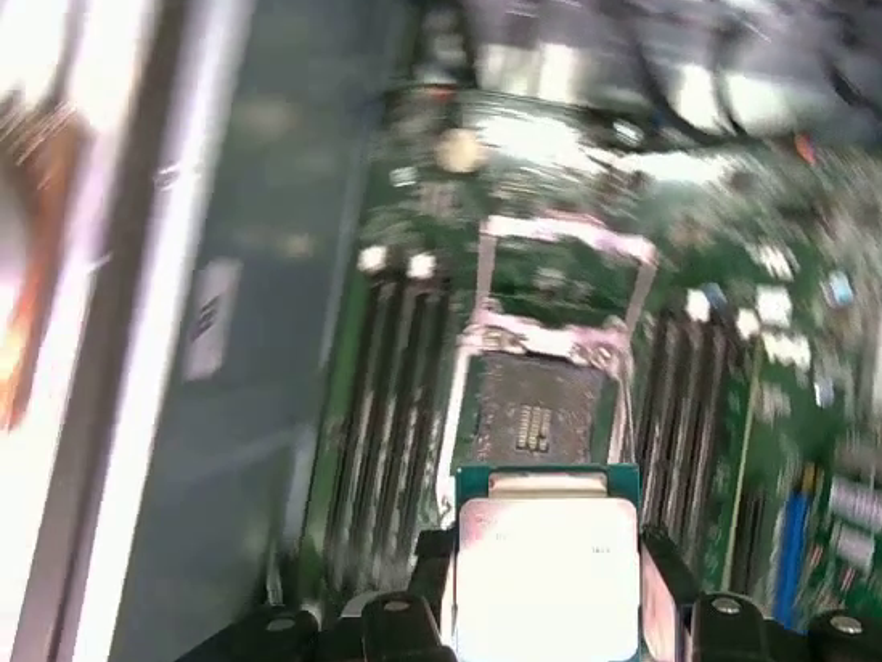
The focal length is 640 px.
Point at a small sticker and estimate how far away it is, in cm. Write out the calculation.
Position in the image: (219, 278)
Edge pixels: (200, 379), (221, 258)
Apparent span = √((221 − 200)² + (379 − 258)²) = 123 px
Actual span ≈ 3.2 cm
Distance = focal length × actual span ÷ apparent span = 640 × 3.2 ÷ 123 = 16.7 cm
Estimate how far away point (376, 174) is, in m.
0.283
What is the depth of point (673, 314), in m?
0.271
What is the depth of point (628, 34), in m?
0.301
